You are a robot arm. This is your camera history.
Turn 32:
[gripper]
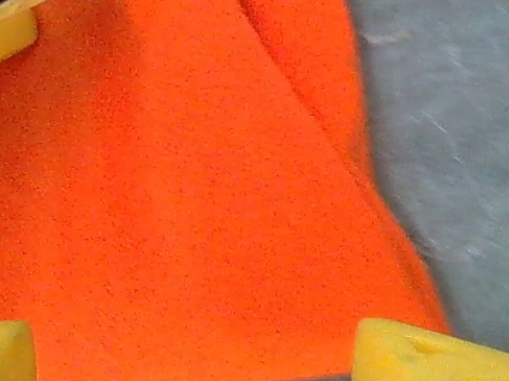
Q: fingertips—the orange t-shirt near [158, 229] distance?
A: 8.8 centimeters
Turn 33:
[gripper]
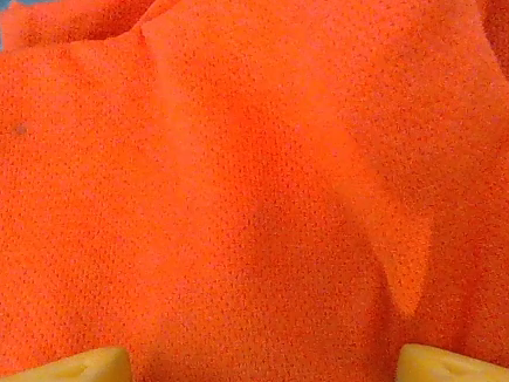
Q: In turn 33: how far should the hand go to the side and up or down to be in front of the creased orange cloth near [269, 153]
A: 0.1 centimeters right, 3.4 centimeters up
